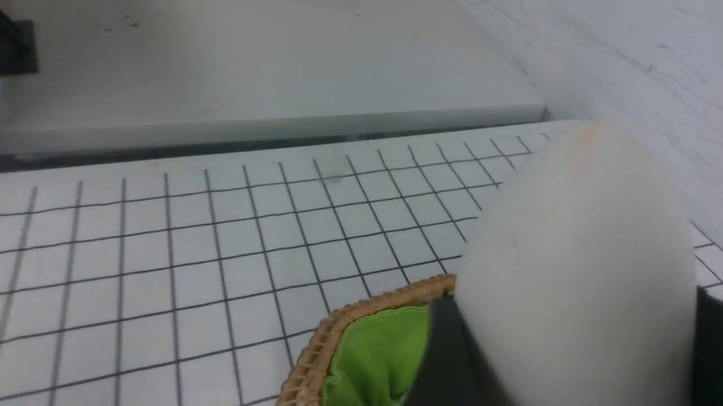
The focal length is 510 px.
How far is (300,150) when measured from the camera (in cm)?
57.5

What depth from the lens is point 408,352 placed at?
0.300 meters

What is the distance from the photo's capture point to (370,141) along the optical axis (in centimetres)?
60.6

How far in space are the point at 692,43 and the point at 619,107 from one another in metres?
0.107

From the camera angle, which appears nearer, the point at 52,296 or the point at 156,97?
the point at 52,296

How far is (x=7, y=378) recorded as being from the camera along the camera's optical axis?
1.102ft

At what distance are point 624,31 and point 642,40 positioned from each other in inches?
1.10

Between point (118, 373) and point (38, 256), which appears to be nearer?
point (118, 373)

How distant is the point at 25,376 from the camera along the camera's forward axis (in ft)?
1.112

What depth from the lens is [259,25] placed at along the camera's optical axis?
0.750 metres

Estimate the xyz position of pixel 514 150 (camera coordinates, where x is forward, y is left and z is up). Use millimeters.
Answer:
(634, -175, 76)

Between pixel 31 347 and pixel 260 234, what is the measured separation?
0.189 meters

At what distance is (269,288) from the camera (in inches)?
16.53

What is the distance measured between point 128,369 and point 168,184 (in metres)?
0.205

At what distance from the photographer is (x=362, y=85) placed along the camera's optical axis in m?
0.646

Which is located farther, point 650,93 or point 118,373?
point 650,93

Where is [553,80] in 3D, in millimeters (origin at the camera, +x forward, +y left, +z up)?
(699, -246, 179)
